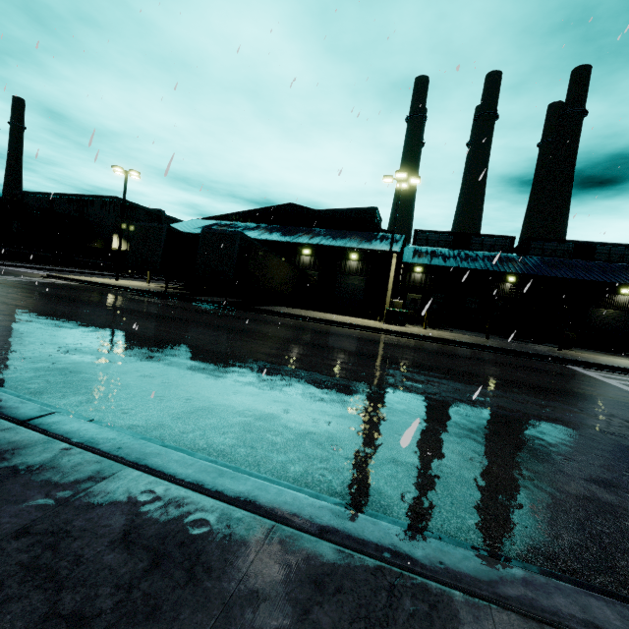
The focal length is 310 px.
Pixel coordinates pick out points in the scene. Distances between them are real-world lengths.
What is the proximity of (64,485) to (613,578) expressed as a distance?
13.0 feet

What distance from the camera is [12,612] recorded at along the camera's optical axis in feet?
4.39

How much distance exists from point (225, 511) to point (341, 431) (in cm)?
229

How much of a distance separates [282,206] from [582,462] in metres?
33.0

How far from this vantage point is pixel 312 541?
194 centimetres

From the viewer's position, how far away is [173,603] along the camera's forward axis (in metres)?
1.46

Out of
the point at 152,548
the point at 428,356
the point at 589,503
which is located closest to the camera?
the point at 152,548

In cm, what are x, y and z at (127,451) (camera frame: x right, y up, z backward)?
(-153, -112, -257)

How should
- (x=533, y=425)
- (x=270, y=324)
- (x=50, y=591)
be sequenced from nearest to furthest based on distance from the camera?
(x=50, y=591), (x=533, y=425), (x=270, y=324)

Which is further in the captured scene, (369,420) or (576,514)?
(369,420)

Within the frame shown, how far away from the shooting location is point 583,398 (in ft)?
26.5

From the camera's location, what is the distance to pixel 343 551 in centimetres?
189

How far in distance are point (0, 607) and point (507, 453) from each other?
16.0 feet

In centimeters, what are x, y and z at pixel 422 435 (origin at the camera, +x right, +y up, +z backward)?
(150, -169, -439)

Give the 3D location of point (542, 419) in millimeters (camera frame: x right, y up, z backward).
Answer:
(4261, -1960, -5891)

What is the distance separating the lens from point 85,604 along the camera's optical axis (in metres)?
1.41

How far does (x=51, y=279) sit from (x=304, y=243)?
1932cm

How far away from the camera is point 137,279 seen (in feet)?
149

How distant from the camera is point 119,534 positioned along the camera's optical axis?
1.80 meters

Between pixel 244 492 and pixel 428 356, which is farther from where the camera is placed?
pixel 428 356

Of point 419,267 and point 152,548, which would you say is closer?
point 152,548

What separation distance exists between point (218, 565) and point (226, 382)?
156 inches

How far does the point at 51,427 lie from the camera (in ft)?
9.12
